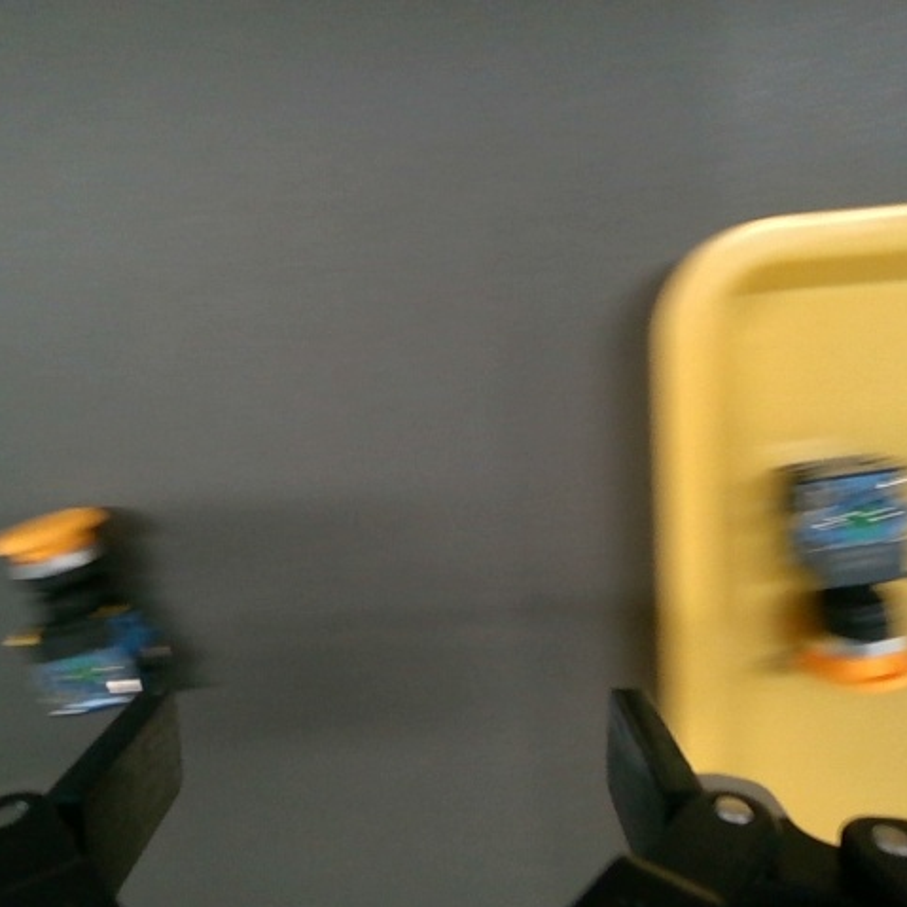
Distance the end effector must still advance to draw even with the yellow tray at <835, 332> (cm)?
10.7 cm or so.
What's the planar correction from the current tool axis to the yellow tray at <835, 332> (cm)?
Move the gripper 15.8 cm right and 9.3 cm up.
